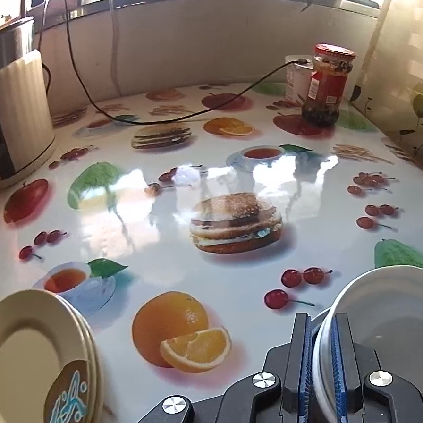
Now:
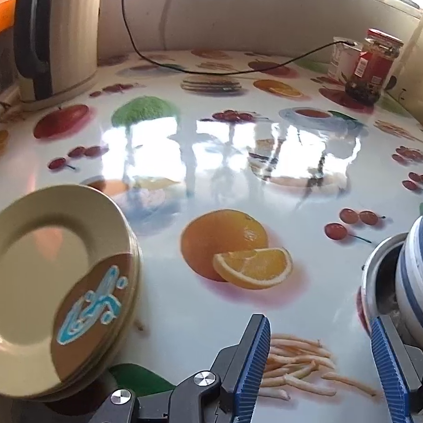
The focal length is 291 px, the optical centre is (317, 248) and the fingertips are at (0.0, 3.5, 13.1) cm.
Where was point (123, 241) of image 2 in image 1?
[79, 348]
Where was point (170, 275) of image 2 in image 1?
[126, 366]
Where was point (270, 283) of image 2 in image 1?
[210, 365]
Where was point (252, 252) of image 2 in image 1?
[194, 335]
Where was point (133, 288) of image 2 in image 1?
[94, 389]
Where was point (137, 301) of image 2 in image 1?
[101, 395]
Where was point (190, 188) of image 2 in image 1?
[138, 270]
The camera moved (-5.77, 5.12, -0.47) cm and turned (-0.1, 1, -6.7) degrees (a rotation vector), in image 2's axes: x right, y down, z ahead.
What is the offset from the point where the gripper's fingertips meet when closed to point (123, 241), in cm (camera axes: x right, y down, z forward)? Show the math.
In image 1: (79, 348)
Lens distortion: too large to triangulate
Depth ≈ 13.8 cm
Right of the camera ≈ -11.0 cm
Down from the camera ≈ -0.4 cm
From the fingertips = (right, down, depth) − fingertips = (-11.0, -0.4, 13.8) − (0.0, 3.5, 13.1) = (-11.0, -3.9, 0.7) cm
Is that point where the fingertips would close? no
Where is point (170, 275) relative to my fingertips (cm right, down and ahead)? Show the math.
In image 1: (126, 366)
Lens distortion: too large to triangulate
Depth ≈ 17.0 cm
Right of the camera ≈ -9.5 cm
Down from the camera ≈ 1.8 cm
From the fingertips = (right, down, depth) − fingertips = (-9.5, 1.8, 17.0) − (0.0, 3.5, 13.1) = (-9.5, -1.7, 3.9) cm
Is that point where the fingertips would close? no
